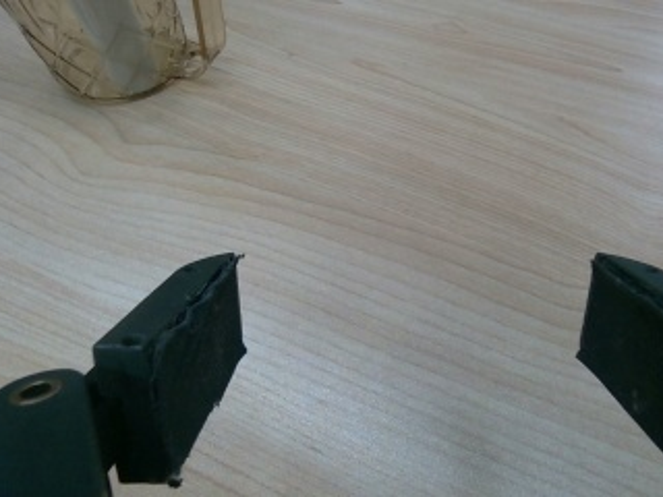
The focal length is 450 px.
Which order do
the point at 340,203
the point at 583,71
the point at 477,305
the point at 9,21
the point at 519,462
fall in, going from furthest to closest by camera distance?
the point at 9,21
the point at 583,71
the point at 340,203
the point at 477,305
the point at 519,462

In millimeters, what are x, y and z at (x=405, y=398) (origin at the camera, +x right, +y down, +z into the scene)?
(25, 50, 150)

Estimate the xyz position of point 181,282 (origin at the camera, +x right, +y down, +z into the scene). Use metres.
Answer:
(-0.027, 0.006, 0.085)

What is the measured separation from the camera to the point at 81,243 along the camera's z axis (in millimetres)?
194

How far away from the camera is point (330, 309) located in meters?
0.17

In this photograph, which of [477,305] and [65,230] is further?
[65,230]

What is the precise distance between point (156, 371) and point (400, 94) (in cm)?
20.8

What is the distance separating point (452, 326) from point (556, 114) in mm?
135

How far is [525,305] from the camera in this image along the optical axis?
0.17 m

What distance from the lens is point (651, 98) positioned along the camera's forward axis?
8.93 inches

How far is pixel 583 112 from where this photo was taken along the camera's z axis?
0.732ft

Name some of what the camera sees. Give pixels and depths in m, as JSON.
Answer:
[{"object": "mug", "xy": [121, 48], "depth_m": 0.224}]

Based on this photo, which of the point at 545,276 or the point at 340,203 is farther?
the point at 340,203

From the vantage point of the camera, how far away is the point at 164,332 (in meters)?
0.07

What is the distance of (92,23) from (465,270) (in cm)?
19.8

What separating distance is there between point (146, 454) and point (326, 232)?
5.05 inches

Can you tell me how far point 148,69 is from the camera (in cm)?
23.6

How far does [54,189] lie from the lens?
0.694 feet
